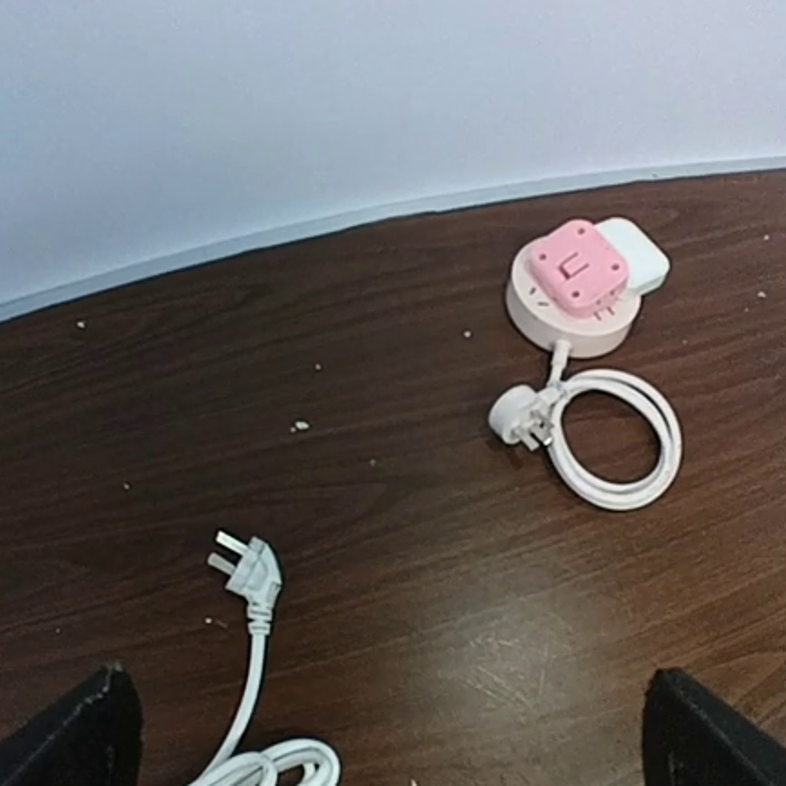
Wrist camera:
[request] After the wrist spins the camera half a turn around its viewing axis, where would the bare plug at <249, 573> be relative to the round pink socket at <542, 319>: left or right?
[reply] Right
[request] If the gripper moved left, as seen from its wrist camera, would that carry it toward the bare plug at <249, 573>?
[reply] Yes
[request] Should a hand pushing the pink plug at <578, 265> toward the gripper rest on its left side, camera's view?
[reply] No
[request] To push the pink plug at <578, 265> off the farther of the photo's left and right edges, which side of it do I poke, left or right?
[reply] Right
[request] If the gripper was sweeping rightward in the camera view to line up with the round pink socket at <542, 319> and stopped now, which describes its error, stopped short or overshot?
[reply] Stopped short
